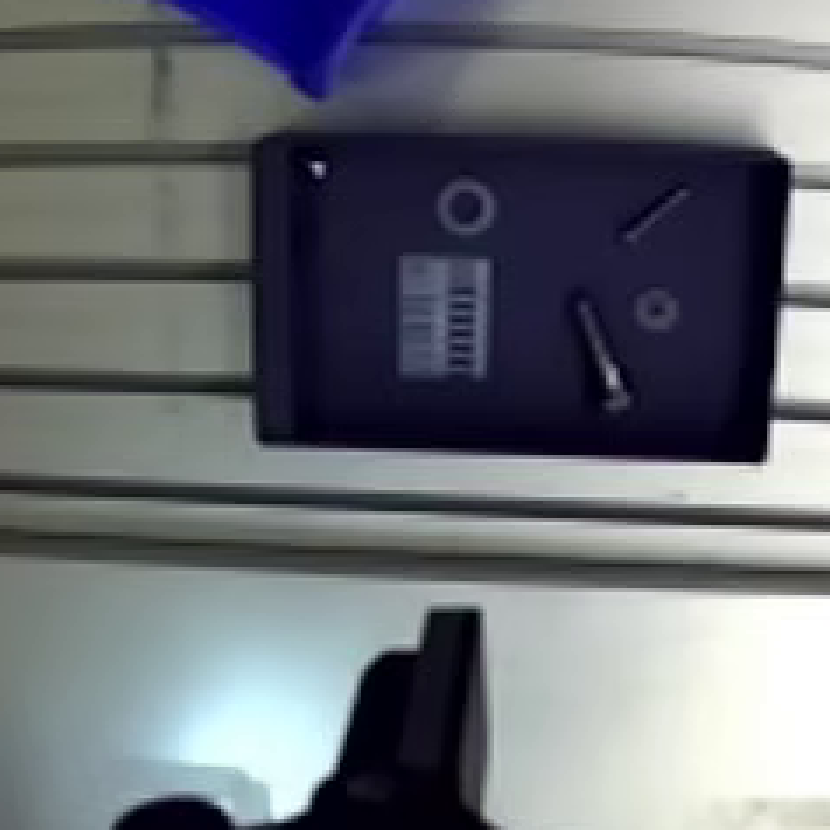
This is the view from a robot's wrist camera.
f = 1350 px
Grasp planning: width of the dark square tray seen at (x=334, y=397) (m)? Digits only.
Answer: 0.133
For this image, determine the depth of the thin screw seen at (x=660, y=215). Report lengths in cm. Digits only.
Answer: 53.3
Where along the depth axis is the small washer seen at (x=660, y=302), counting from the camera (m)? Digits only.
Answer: 0.547
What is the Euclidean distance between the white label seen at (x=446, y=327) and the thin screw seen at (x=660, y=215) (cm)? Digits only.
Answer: 9.8
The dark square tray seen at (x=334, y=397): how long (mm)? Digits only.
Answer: 211
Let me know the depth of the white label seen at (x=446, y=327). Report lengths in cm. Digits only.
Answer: 54.9
